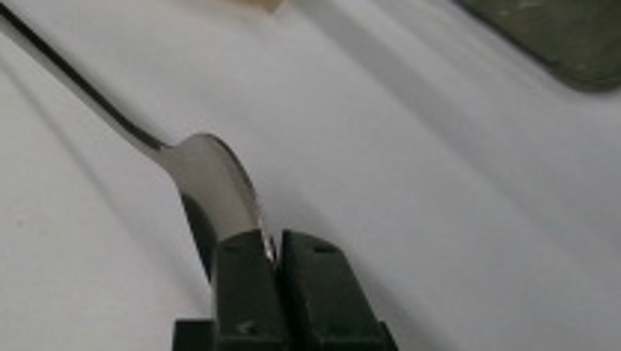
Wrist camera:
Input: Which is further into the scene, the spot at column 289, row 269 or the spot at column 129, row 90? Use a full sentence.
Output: Comparing how far the spot at column 289, row 269 and the spot at column 129, row 90 are from the camera, the farther is the spot at column 129, row 90.
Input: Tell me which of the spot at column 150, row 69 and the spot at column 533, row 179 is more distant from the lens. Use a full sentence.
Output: Of the two, the spot at column 150, row 69 and the spot at column 533, row 179, the farther is the spot at column 150, row 69.
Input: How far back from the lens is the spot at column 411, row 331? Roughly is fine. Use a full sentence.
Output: Relative to the camera, the spot at column 411, row 331 sits at a depth of 13 cm.
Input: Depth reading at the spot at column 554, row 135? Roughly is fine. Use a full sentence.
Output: The camera sees the spot at column 554, row 135 at a depth of 16 cm.
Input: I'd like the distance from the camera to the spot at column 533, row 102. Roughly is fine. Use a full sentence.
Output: Looking through the camera, the spot at column 533, row 102 is about 17 cm away.
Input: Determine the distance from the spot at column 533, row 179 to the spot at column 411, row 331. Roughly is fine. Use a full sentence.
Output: As the crow flies, the spot at column 533, row 179 to the spot at column 411, row 331 is 5 cm.
